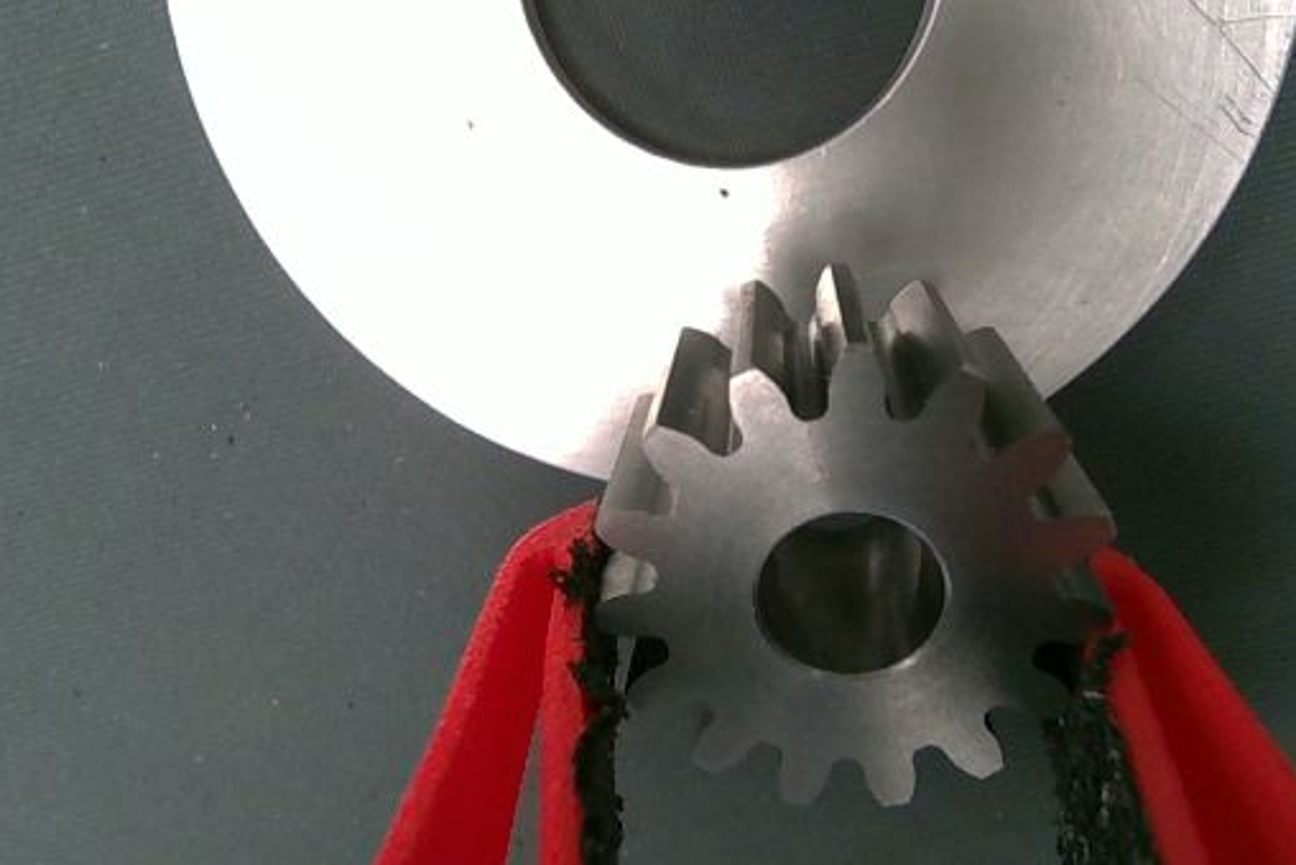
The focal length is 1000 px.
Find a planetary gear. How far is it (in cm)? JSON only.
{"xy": [848, 560], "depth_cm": 8.8}
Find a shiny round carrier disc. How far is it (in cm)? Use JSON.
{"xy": [401, 197], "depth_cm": 12.1}
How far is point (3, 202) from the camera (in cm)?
13.0
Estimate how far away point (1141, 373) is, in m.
0.131
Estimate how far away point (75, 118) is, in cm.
12.7
